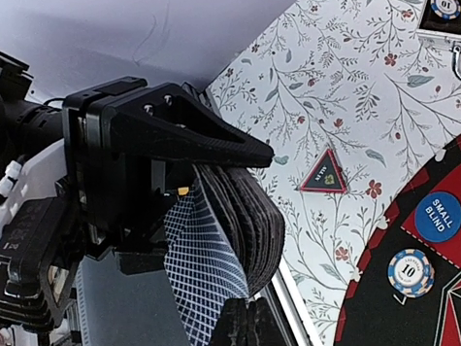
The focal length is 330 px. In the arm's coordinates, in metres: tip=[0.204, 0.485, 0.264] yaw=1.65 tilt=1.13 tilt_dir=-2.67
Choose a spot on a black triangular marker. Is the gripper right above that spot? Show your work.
Black triangular marker: at (325, 179)
Going straight down, the gripper lands at: (413, 298)
Gap right in the picture ≈ -0.077 m
Gap up in the picture ≈ 0.152 m
Picture right, in the arm's axes = (cos(yaw), sin(yaw)) = (cos(1.65), sin(1.65)) = (-0.079, 0.997)
Picture up, in the arm's axes = (-sin(yaw), cos(yaw)) = (-0.997, -0.079)
Move = gap right × picture right + gap up × picture up = -0.077 × (-0.079, 0.997) + 0.152 × (-0.997, -0.079) = (-0.145, -0.089) m
New position = tip + move = (0.204, 0.485) + (-0.145, -0.089) = (0.059, 0.396) m
Length of the move = √((-0.145)² + (-0.089)²) = 0.170 m
Lined up (within 0.02 m)? 0.170 ≥ 0.02, so no
